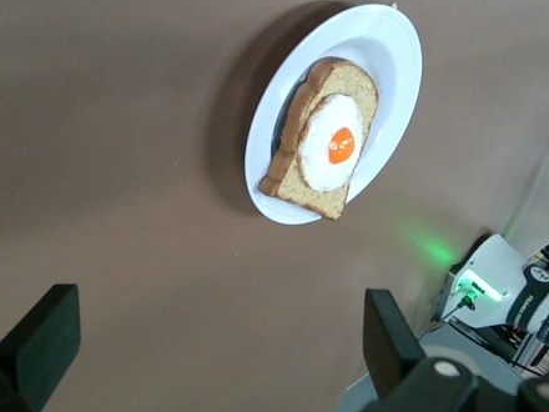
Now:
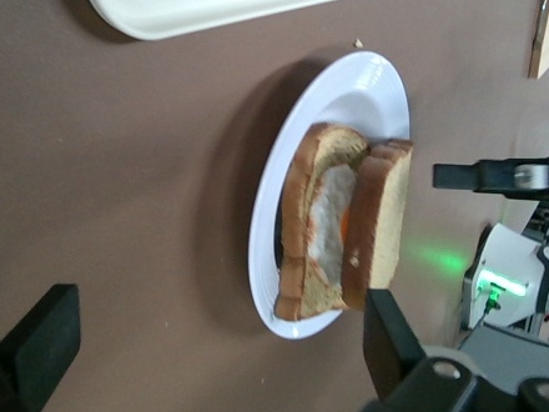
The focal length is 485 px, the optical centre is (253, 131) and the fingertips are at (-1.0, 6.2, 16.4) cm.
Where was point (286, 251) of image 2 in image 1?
[281, 145]
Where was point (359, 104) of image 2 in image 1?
[379, 55]
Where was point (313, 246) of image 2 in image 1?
[304, 146]
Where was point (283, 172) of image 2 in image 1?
[294, 80]
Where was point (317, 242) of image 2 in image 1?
[308, 145]
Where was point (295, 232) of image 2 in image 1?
[292, 131]
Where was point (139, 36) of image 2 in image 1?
out of view
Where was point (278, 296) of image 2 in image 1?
[265, 176]
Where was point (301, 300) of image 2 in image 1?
[281, 182]
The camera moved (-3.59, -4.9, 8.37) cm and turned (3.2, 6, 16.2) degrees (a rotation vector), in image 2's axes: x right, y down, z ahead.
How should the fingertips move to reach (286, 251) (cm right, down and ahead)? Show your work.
Match in image 1: (281, 145)
Lens distortion: small
Corrected for the turn = (281, 145) rotated by (-3.2, -6, -16.2) degrees = (237, 171)
Shift in y = 171 - 251 = -80 px
Pixels from centre = 171 - 131 = 40 px
Depth = (focal length × move down - pixels from centre × move ahead) / shift = (485 × (-4.9) - 40 × 8.37) / (-80) = (-2376.5 - 334.8) / (-80) = -2711.3 / (-80) = 33.9 cm
Right of the camera = (x - centre x) × depth / focal length = (286 - 253) × 33.9 / 485 = 2.3 cm
Down from the camera = (y - centre y) × depth / focal length = (251 - 131) × 33.9 / 485 = 8.4 cm
Offset = (right, down, depth) - fingertips = (2.3, 8.4, 33.9) - (-1.0, 6.2, 16.4) = (3.3, 2.2, 17.5) cm
Between the fingers? no
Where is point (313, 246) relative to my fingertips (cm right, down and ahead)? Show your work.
Match in image 1: (304, 146)
Lens distortion: small
Corrected for the turn = (304, 146) rotated by (-3.2, -6, -16.2) degrees = (260, 165)
Shift in y = 165 - 246 = -81 px
Pixels from centre = 165 - 131 = 34 px
Depth = (focal length × move down - pixels from centre × move ahead) / shift = (485 × (-4.9) - 34 × 8.37) / (-81) = (-2376.5 - 284.58) / (-81) = -2661.08 / (-81) = 32.9 cm
Right of the camera = (x - centre x) × depth / focal length = (313 - 253) × 32.9 / 485 = 4.1 cm
Down from the camera = (y - centre y) × depth / focal length = (246 - 131) × 32.9 / 485 = 7.8 cm
Offset = (right, down, depth) - fingertips = (4.1, 7.8, 32.9) - (-1.0, 6.2, 16.4) = (5.1, 1.6, 16.5) cm
Between the fingers? no
